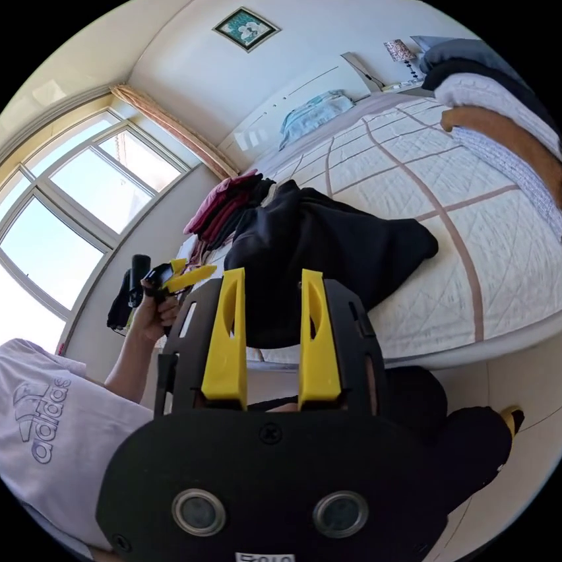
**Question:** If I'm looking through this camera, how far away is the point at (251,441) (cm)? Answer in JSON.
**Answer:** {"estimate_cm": 3.9}

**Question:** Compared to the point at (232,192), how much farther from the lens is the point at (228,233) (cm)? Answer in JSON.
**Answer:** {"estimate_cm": 15.3}

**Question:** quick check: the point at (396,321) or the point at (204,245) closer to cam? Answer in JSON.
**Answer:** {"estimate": "point at (396,321)"}

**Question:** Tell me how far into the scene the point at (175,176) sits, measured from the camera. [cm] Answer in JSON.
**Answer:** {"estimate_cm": 245.4}

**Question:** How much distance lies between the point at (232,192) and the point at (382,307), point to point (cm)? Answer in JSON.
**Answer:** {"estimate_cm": 74.2}

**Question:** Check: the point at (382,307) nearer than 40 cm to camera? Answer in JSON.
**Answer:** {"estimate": true}

